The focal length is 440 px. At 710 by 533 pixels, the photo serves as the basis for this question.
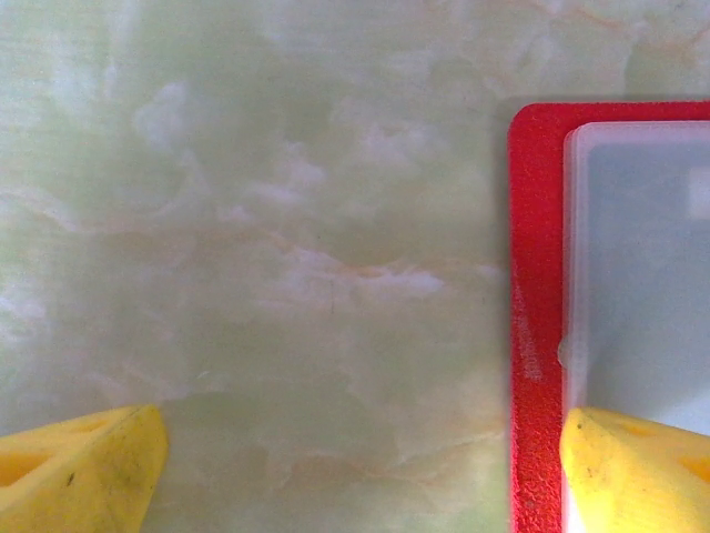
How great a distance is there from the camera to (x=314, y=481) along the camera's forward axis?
0.097 metres

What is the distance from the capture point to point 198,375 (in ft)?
0.311

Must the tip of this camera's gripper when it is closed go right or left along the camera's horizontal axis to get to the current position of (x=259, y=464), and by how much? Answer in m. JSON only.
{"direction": "left", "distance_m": 0.022}

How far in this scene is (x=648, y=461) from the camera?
0.068m

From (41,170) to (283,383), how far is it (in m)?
0.069

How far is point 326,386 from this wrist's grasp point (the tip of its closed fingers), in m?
0.008

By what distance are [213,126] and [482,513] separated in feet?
0.347

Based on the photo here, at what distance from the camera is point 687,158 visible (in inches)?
3.81

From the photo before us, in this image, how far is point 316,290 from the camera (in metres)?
0.096

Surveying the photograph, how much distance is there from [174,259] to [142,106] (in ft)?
0.111

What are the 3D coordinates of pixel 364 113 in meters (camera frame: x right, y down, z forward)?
(0.002, -0.034, 0.097)

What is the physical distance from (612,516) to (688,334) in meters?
0.049

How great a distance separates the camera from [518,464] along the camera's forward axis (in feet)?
0.324

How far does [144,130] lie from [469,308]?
8.1cm

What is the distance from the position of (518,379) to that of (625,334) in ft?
0.089

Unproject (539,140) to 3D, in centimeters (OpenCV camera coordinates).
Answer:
(4.1, -2.8, 9.7)

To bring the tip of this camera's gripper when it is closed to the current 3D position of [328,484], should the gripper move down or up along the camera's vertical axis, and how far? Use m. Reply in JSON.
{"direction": "down", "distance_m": 0.019}

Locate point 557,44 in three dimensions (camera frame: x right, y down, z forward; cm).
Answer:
(4.7, -5.1, 9.9)

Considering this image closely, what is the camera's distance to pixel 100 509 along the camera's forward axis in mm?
73

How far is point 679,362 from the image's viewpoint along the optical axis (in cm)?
10.0

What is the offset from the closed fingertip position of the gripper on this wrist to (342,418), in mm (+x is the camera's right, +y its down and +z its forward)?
(-4, 4, 2)

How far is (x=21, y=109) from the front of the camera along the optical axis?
92 millimetres
